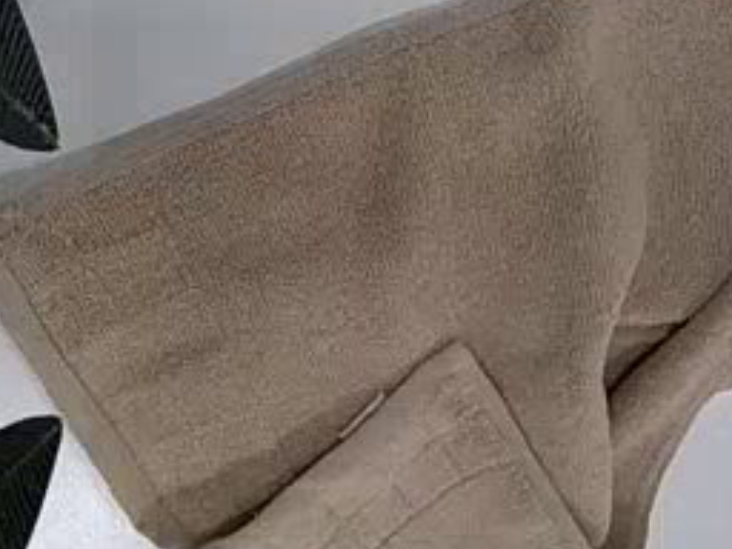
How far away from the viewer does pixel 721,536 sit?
42.3cm
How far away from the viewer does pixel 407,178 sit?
25.0cm
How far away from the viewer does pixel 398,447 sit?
29.2cm
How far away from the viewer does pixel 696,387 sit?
31.2cm
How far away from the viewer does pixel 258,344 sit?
25.3cm
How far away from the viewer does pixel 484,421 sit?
30.3cm
